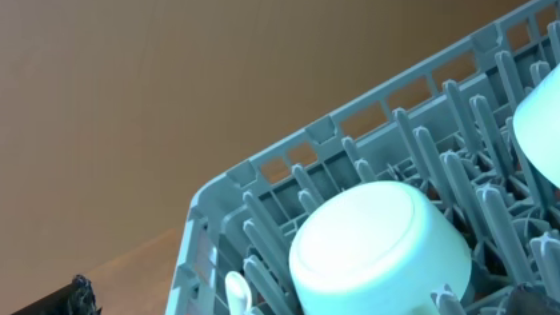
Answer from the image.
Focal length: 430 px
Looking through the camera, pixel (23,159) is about 63 cm away.
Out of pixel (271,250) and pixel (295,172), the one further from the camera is pixel (295,172).
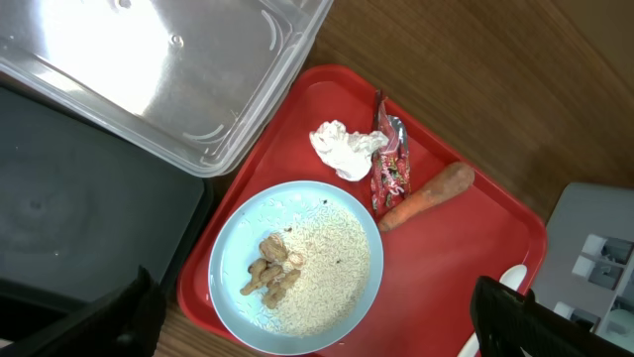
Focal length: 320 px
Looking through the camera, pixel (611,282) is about 37 cm away.
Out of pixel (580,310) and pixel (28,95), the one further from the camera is pixel (580,310).
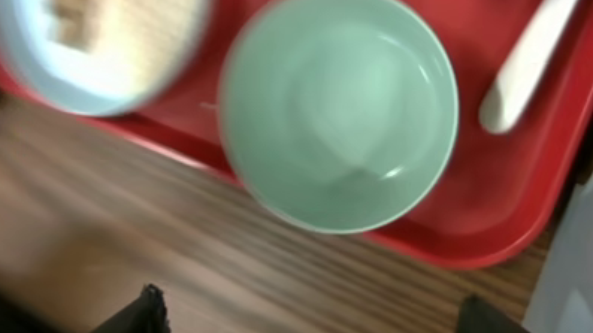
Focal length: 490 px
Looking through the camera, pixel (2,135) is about 39 cm away.
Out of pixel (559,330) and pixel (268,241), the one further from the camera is pixel (268,241).
